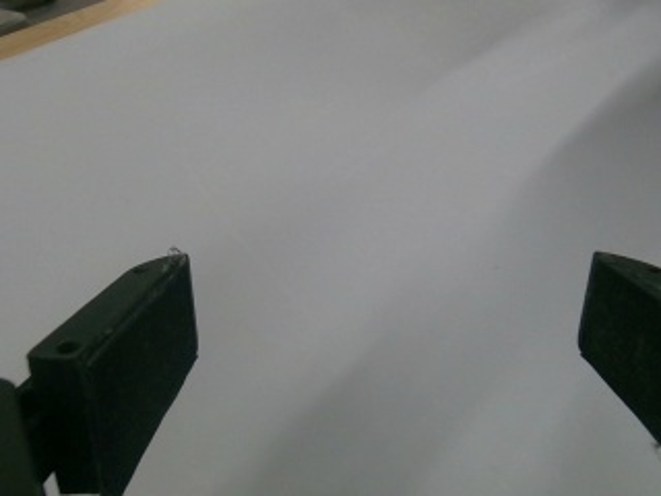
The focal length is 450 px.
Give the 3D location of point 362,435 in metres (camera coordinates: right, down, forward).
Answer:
(0.011, 0.062, 0.149)

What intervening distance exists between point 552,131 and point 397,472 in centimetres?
19.5

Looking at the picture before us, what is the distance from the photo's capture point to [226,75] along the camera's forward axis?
289mm

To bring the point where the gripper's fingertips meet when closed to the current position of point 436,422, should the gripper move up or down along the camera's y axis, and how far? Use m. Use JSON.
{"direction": "down", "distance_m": 0.051}

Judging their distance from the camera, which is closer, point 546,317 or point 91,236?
point 546,317

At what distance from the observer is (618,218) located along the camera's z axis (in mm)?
201

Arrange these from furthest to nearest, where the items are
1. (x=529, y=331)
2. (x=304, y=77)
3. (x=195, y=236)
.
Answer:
(x=304, y=77) > (x=195, y=236) > (x=529, y=331)

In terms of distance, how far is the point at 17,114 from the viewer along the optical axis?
0.271 meters

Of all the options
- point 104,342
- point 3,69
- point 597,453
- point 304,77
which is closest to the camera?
point 104,342

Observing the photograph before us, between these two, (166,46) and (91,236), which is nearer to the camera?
(91,236)

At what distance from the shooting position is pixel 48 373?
0.062m

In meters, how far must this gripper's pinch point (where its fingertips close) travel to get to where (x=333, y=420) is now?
0.065

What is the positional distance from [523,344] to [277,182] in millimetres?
134

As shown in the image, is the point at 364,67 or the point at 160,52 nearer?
the point at 364,67

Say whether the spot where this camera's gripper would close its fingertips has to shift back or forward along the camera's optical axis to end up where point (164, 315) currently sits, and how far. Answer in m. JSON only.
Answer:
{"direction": "back", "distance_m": 0.030}

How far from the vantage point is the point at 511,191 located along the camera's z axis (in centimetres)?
21.5

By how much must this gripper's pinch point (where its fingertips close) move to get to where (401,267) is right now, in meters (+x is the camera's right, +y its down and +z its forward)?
(0.018, 0.001, 0.077)

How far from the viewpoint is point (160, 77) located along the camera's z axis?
0.290 m

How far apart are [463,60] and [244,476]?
0.268 meters

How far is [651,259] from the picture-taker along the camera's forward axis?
0.186 metres

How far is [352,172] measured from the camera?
22.7cm

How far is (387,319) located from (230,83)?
0.189 meters

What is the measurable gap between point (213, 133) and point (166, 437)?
163 mm

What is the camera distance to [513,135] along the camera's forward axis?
240 millimetres

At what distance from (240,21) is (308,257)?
0.745ft

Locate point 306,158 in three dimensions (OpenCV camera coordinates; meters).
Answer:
(-0.012, -0.047, 0.236)

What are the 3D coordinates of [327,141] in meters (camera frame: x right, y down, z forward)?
(-0.002, -0.058, 0.243)
